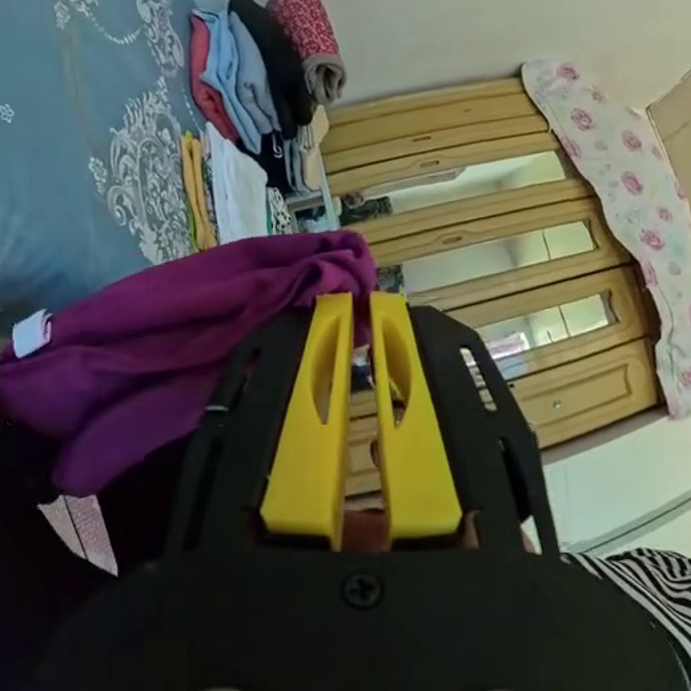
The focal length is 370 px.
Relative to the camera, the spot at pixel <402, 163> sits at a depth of 6 ft.
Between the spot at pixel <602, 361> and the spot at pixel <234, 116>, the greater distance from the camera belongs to the spot at pixel <602, 361>.
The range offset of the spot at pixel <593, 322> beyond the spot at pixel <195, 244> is 3 ft.
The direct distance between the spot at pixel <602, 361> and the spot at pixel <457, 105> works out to 6 ft.
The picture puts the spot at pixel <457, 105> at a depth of 6 ft.
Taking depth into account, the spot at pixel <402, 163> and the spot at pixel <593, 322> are 5 ft apart.
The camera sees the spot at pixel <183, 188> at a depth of 3 ft.
